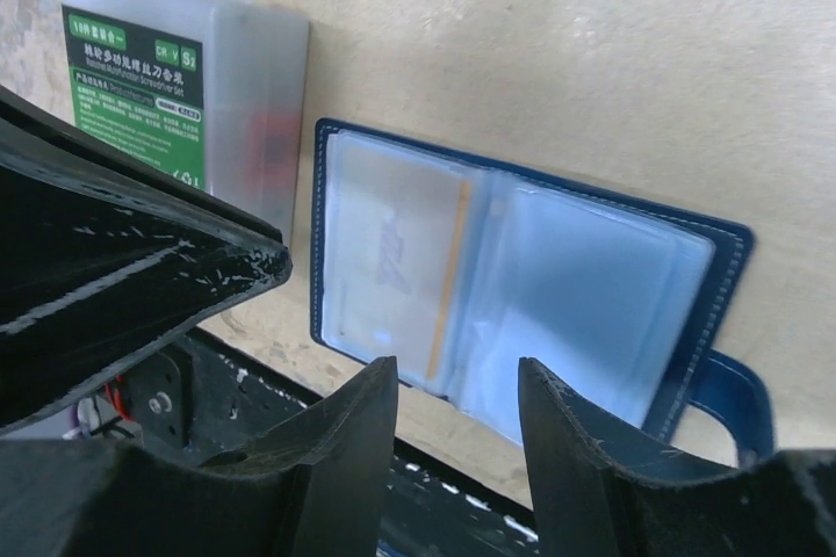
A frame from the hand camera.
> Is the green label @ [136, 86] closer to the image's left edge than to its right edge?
Yes
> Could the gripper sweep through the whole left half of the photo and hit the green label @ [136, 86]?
Yes
